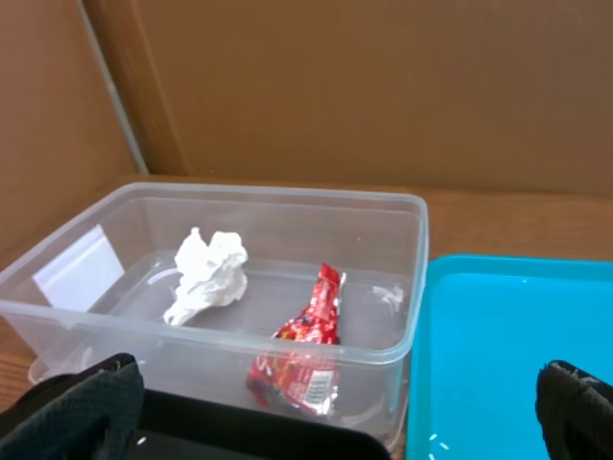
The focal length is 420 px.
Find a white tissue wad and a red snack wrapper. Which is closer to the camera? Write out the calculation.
White tissue wad: pixel (208, 262), depth ≈ 35.5 cm
Red snack wrapper: pixel (294, 377), depth ≈ 26.9 cm
Comparison: 26.9 < 35.5
Closer to the camera: red snack wrapper
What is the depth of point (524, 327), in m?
0.36
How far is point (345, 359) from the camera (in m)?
0.23
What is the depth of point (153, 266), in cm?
46.7
